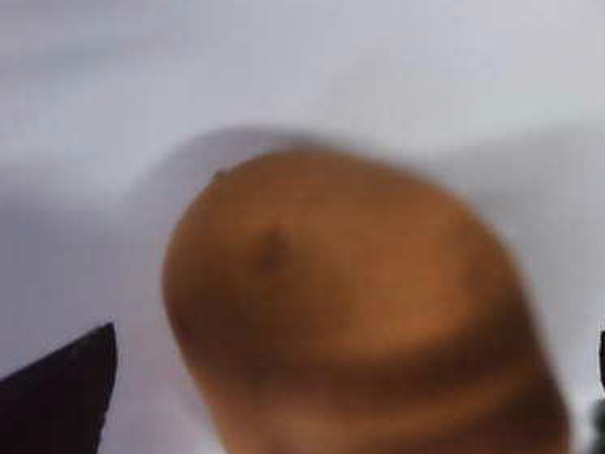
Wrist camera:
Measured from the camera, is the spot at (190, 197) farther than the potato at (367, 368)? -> yes
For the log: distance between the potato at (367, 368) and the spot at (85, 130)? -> 9.7 centimeters
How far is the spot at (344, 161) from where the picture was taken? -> 14.4 centimeters
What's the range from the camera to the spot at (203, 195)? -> 14.3 centimeters
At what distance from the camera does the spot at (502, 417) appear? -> 12.6 centimeters
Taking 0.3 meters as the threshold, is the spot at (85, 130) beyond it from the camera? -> no
